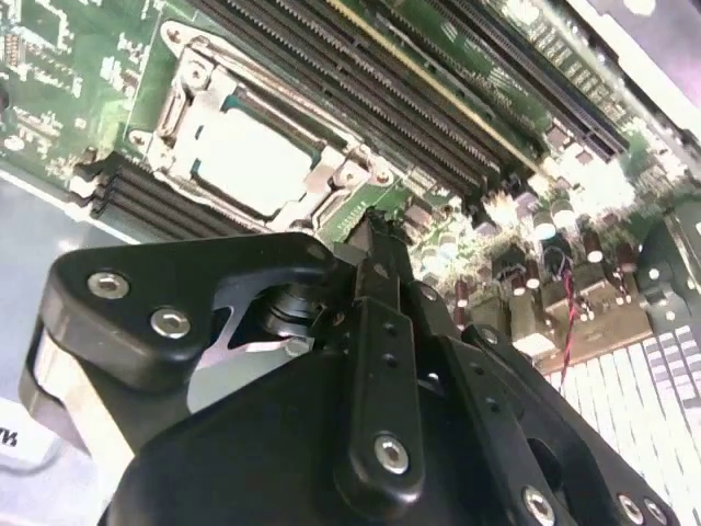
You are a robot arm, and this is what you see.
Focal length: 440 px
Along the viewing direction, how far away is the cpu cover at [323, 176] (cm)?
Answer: 18.2cm.
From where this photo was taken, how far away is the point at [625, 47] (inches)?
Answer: 2.8in.
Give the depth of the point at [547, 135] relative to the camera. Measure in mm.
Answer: 156mm.
